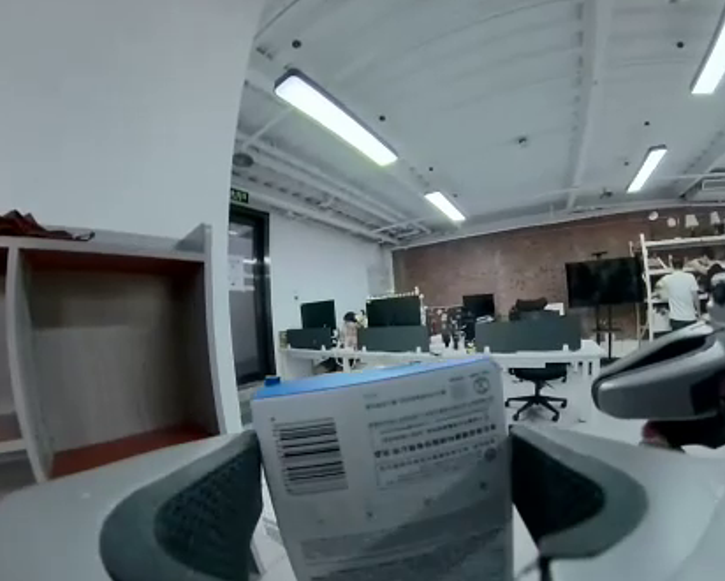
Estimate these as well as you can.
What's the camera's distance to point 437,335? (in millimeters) The z-distance from the camera to point 437,335 is 2474 mm.
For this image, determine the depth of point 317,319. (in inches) Point 317,319 has a depth from the camera of 133.0 in.
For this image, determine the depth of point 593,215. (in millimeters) Looking through the camera, point 593,215 is about 3570 mm away.
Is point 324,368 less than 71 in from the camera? No.
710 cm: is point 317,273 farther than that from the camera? No.
